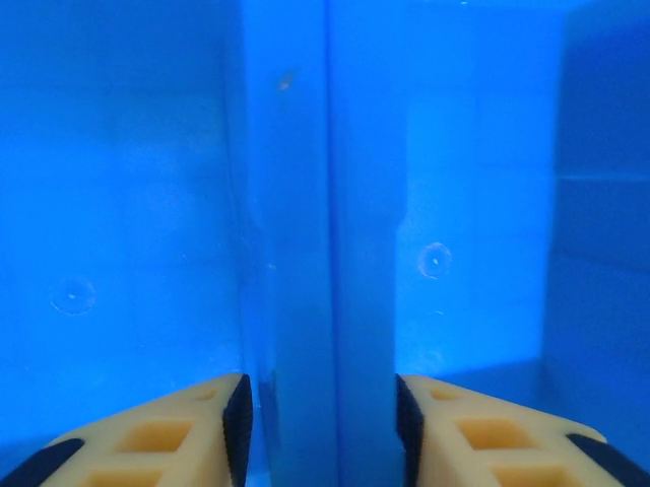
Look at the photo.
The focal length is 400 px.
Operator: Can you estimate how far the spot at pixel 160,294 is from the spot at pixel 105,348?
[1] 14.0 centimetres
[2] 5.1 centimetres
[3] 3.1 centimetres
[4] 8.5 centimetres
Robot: [3] 3.1 centimetres
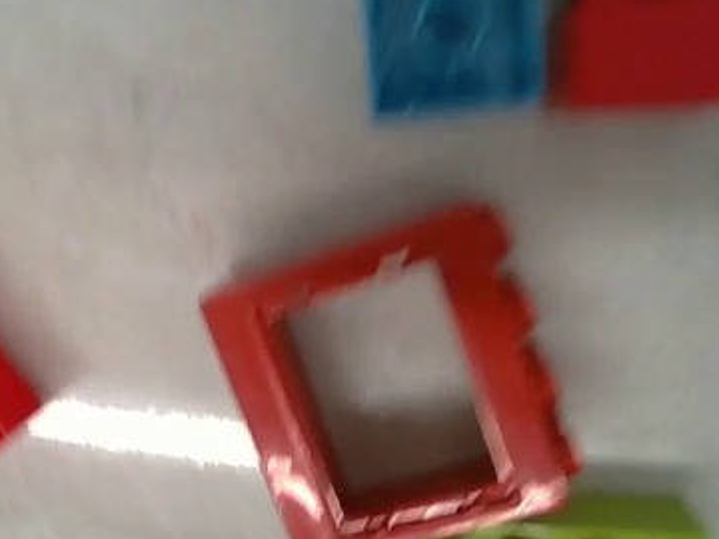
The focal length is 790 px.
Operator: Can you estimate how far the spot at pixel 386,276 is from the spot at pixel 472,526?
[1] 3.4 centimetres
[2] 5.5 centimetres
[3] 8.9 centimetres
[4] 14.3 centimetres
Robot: [2] 5.5 centimetres
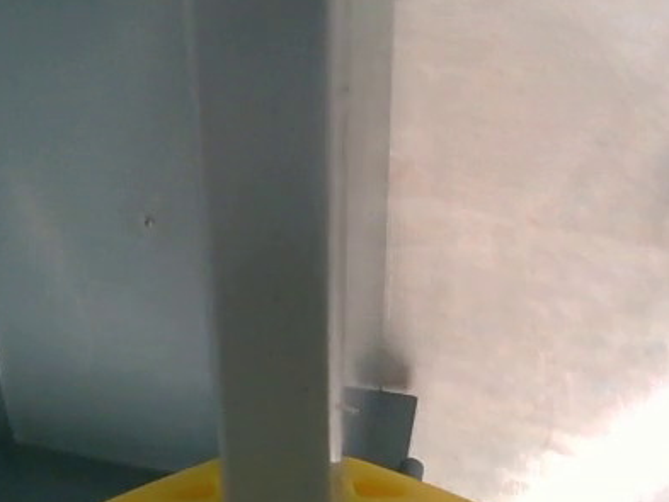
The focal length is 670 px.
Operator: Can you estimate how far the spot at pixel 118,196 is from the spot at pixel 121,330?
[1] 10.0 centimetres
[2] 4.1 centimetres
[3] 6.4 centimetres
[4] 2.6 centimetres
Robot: [2] 4.1 centimetres
